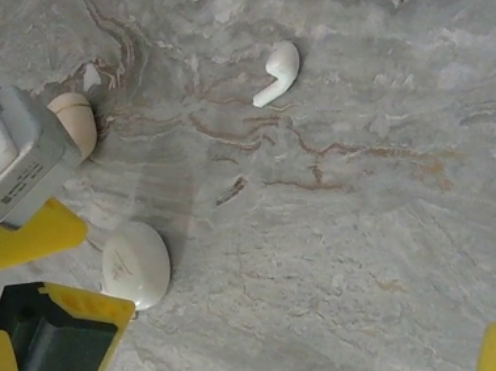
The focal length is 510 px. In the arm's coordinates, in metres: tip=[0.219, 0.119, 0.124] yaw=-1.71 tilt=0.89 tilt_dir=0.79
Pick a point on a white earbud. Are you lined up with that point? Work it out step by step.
White earbud: at (282, 64)
Going straight down, the gripper lands at: (479, 268)
Offset right in the image ≈ -0.073 m
Offset up in the image ≈ 0.080 m
Image right, in the arm's axes = (cos(yaw), sin(yaw)) = (cos(-1.71), sin(-1.71)) = (-0.139, -0.990)
Image up, in the arm's axes = (-sin(yaw), cos(yaw)) = (0.990, -0.139)
Move = offset right × image right + offset up × image up = -0.073 × (-0.139, -0.990) + 0.080 × (0.990, -0.139) = (0.089, 0.061) m
Target = tip + move = (0.219, 0.119) + (0.089, 0.061) = (0.308, 0.180) m
Distance to move = √(0.089² + 0.061²) = 0.108 m
Lined up (within 0.02 m)? 0.108 ≥ 0.02, so no
